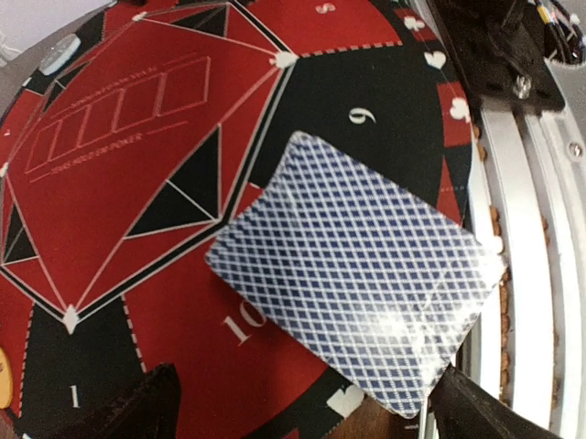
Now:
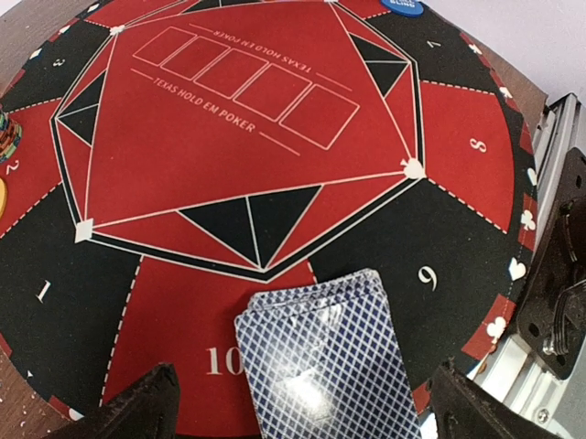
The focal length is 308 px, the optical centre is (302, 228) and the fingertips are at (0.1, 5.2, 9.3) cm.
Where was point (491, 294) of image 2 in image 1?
[429, 90]
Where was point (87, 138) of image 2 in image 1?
[31, 254]
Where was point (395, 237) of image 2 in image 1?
[307, 111]
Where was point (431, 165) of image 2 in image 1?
[297, 46]
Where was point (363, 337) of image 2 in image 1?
[327, 185]
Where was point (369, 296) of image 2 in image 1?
[304, 148]
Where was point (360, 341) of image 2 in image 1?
[328, 191]
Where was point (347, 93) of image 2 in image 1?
[194, 56]
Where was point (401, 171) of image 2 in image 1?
[275, 68]
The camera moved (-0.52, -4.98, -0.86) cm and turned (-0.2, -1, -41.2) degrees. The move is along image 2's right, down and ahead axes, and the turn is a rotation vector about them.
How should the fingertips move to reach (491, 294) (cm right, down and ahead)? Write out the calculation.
Match in image 1: (429, 90)
Lens distortion: too large to triangulate
Depth: about 15.6 cm
Right of the camera: about 11.2 cm
Down from the camera: about 3.9 cm
From the fingertips = (right, down, depth) - fingertips = (11.2, 3.9, 15.6) - (0.1, 5.2, 9.3) = (11.1, -1.3, 6.3) cm
Would the fingertips close on that exact spot? no
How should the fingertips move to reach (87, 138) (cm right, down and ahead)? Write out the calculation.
Match in image 1: (31, 254)
Lens distortion: too large to triangulate
Depth: about 17.1 cm
Right of the camera: about -14.8 cm
Down from the camera: about -6.2 cm
From the fingertips = (right, down, depth) - fingertips = (-14.8, -6.2, 17.1) - (0.1, 5.2, 9.3) = (-14.9, -11.4, 7.8) cm
Would the fingertips close on that exact spot? no
